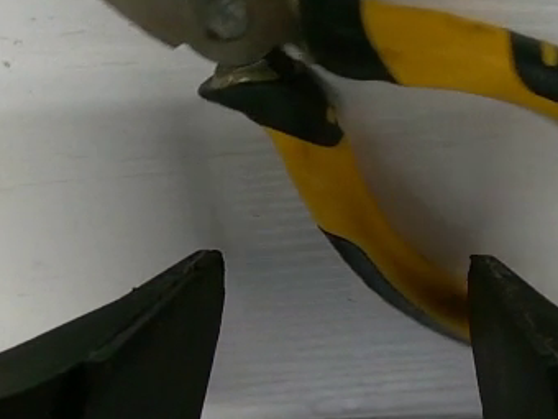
viewer distance to the yellow-handled pliers seen at (427, 66):
11.0cm
camera depth of the spot at (360, 30):
10.9cm
depth to the spot at (56, 332):
10.2cm
camera depth of the spot at (182, 262):
14.1cm
depth margin the spot at (125, 260) over the spot at (555, 151):
2.7cm
Euclidean distance the spot at (555, 151) to the spot at (125, 260):
10.2cm
the spot at (256, 166) depth estimate:
14.1cm
